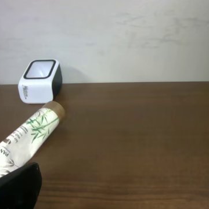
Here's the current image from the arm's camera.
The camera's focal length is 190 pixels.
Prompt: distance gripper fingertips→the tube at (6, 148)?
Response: I estimate 27.8 centimetres.

